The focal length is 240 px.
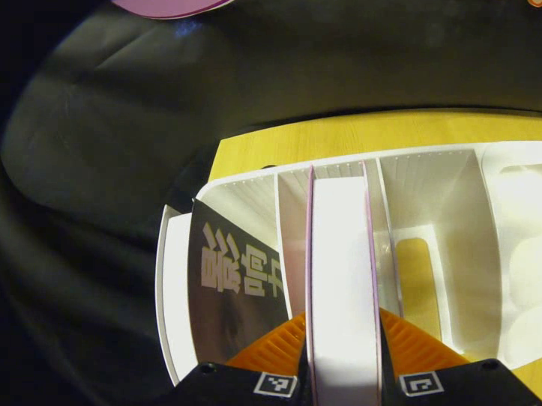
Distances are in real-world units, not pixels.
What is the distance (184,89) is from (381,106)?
0.371m

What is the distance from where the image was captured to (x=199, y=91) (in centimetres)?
37.8

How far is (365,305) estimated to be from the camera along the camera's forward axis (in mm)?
94

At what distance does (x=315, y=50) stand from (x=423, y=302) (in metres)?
0.431

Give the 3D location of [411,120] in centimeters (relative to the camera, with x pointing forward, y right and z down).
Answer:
(39.8, 26.9, -19.7)

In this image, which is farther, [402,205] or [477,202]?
[402,205]

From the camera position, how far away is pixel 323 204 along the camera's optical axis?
0.416ft

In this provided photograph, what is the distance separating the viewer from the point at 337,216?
0.122 metres

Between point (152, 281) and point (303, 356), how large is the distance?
0.677m

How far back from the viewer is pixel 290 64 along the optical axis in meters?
0.314

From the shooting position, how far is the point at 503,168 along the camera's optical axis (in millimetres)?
123

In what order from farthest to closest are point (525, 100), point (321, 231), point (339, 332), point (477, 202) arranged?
point (525, 100), point (477, 202), point (321, 231), point (339, 332)

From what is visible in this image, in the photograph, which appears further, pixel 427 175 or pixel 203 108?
pixel 203 108

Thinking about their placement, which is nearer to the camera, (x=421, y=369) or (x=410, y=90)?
(x=421, y=369)

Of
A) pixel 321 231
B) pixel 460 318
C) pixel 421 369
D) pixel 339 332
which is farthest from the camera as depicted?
pixel 460 318

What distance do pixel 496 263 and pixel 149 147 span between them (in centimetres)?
60.6

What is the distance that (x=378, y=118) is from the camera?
42.7cm

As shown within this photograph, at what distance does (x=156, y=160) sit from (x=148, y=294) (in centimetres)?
42.6

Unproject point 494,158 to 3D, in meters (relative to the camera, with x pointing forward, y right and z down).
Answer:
(0.126, 0.173, -0.046)

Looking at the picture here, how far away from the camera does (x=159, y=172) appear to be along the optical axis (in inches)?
20.89

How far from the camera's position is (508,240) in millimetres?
110

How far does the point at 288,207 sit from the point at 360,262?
0.397 feet

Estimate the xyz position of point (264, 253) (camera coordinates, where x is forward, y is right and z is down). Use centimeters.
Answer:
(22.3, -0.8, 5.4)
